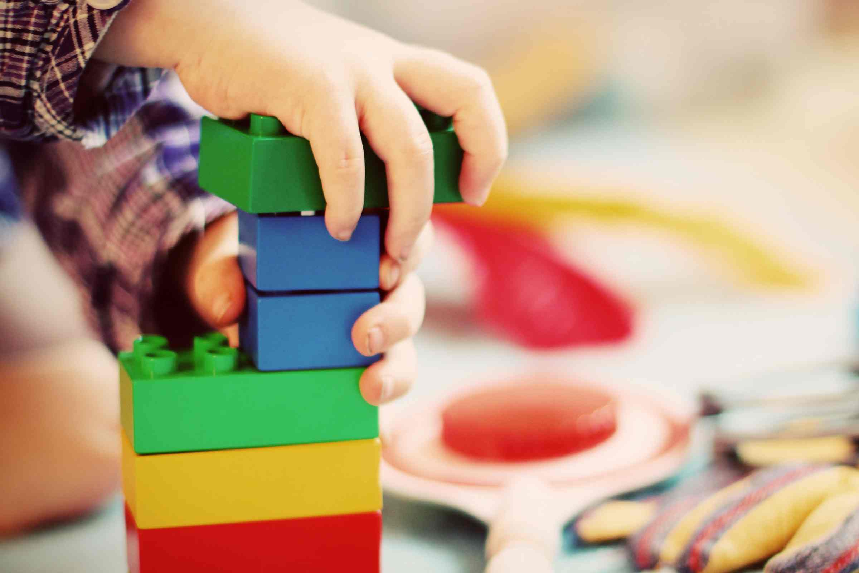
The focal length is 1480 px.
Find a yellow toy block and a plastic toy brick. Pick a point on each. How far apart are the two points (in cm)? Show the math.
Yellow toy block: at (251, 484), depth ≈ 38.7 cm
Plastic toy brick: at (295, 171), depth ≈ 37.0 cm
Difference across the image ≈ 8.1 cm
Depth difference = 38.7 - 37.0 = 1.7 cm
Total distance = √(difference across the image² + depth difference²) = √(8.1² + 1.7²) = 8.3 cm
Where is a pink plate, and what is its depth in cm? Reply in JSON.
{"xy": [562, 476], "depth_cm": 47.9}
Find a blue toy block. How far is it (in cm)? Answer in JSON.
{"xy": [307, 253], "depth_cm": 38.1}
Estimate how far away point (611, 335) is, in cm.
69.9
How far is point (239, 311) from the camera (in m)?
0.405
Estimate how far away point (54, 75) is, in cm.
40.2
